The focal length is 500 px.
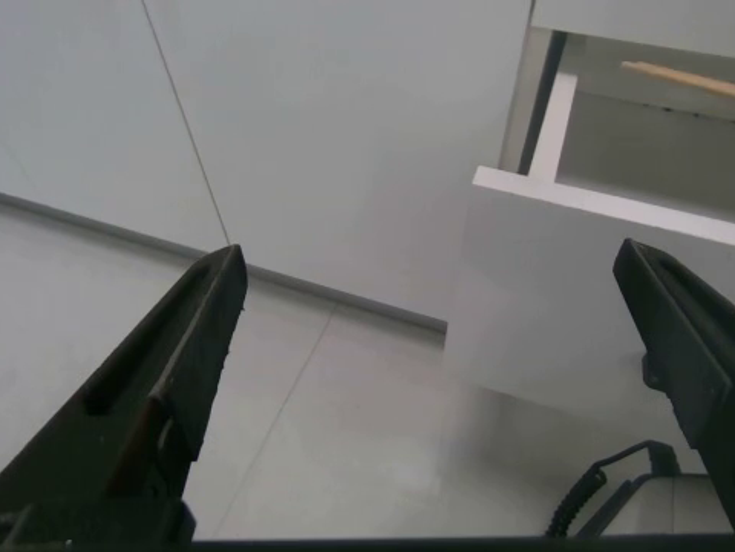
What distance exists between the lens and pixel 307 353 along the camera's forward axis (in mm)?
824

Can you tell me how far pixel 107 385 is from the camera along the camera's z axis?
8.5cm

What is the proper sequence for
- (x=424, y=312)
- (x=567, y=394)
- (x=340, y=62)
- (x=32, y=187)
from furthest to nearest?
(x=32, y=187) → (x=424, y=312) → (x=340, y=62) → (x=567, y=394)

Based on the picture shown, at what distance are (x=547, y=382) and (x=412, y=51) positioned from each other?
0.310 meters

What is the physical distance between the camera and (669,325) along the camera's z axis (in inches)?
4.13

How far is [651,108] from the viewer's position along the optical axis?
2.021 ft

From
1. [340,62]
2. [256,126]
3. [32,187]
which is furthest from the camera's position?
[32,187]

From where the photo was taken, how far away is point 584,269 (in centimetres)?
29.4

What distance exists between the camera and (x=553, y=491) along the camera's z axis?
679mm

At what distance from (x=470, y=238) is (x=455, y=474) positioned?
49.3cm

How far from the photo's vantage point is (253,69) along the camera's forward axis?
0.538 metres

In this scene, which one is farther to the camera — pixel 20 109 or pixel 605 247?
pixel 20 109

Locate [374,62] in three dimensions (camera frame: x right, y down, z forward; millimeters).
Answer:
(5, -202, 480)

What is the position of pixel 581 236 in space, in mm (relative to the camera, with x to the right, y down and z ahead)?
(118, -22, 278)

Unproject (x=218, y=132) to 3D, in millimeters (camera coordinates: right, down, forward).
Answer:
(-181, -173, 622)

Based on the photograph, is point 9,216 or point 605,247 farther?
point 9,216

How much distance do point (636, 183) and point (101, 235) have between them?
0.915 m

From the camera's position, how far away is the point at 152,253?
956mm

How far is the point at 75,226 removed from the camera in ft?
3.289

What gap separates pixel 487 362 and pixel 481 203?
157 millimetres

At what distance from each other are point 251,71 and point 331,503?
54.2 cm

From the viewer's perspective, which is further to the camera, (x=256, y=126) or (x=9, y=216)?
(x=9, y=216)

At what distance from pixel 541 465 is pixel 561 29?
55.6cm
